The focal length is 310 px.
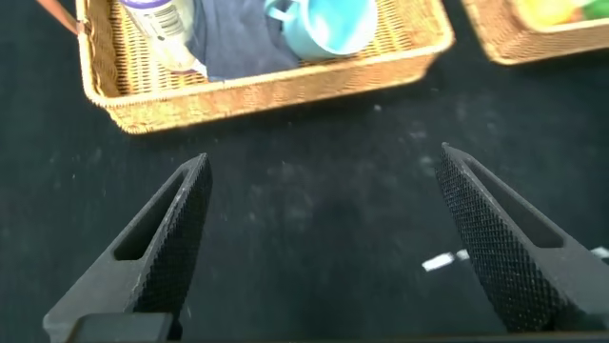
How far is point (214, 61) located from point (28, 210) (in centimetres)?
25.0

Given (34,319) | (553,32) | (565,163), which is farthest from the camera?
(565,163)

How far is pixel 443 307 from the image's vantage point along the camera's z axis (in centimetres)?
33.1

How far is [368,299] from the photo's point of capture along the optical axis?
325 mm

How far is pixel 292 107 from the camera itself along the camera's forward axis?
0.385m

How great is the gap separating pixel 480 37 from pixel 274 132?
34.2cm

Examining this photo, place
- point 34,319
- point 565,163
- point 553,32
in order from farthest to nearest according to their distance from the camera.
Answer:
point 565,163 > point 553,32 > point 34,319

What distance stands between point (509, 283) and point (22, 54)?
509mm

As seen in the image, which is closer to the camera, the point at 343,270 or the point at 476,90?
the point at 343,270

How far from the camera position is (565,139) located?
1.354 feet

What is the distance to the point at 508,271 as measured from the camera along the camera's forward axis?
0.080 metres

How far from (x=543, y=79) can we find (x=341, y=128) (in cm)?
31.7

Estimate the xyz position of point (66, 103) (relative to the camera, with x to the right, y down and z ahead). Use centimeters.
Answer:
(-27.1, -7.8, 35.5)

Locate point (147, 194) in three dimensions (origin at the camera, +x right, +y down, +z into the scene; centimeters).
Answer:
(-16.5, 2.7, 33.5)

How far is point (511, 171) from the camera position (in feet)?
1.282

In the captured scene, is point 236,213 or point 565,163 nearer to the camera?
point 236,213

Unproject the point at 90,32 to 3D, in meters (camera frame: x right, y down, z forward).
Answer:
(-0.218, -0.144, 0.319)

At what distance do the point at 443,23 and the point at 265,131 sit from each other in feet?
0.812

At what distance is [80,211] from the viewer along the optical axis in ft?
1.059

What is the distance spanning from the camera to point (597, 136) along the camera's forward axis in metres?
0.419

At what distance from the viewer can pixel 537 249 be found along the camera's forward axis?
74mm

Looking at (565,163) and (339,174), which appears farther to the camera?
(565,163)

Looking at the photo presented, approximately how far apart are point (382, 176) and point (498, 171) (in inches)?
6.10
